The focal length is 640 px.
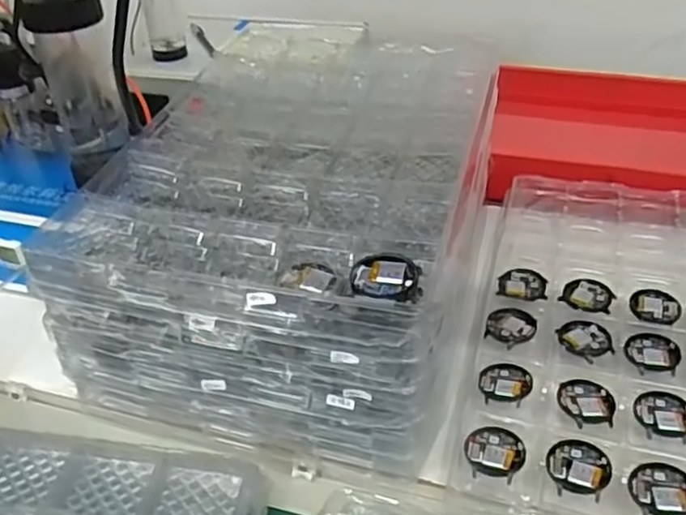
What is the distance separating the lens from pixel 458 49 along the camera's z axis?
72.1 centimetres

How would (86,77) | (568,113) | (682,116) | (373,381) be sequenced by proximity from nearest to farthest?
(373,381) → (86,77) → (682,116) → (568,113)

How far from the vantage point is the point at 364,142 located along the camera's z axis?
23.64 inches

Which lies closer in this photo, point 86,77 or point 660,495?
point 660,495

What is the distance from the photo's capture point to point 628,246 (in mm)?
680

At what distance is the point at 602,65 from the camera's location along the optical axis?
1.743 m

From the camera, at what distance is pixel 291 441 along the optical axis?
0.501m

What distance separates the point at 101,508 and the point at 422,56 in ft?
1.799

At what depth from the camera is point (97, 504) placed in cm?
49.3

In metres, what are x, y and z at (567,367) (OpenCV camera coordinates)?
(0.192, 0.094, 0.552)

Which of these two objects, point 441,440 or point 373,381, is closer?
point 373,381

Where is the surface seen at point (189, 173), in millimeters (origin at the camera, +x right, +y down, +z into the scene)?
(-135, -73, 566)

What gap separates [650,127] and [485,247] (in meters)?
0.496

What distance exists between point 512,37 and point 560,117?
83.0 cm

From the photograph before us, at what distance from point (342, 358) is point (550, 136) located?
0.838 meters

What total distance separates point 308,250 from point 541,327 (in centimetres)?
24.8

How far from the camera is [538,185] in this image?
0.774m

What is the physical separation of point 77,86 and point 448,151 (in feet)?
1.189

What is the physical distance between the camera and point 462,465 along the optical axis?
18.49 inches

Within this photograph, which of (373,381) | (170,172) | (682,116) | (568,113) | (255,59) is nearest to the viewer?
(373,381)

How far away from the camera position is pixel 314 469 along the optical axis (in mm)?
518

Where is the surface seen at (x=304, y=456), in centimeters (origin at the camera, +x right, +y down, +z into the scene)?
(-3.0, 15.6, 50.7)

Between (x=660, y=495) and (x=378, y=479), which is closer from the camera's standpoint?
(x=660, y=495)
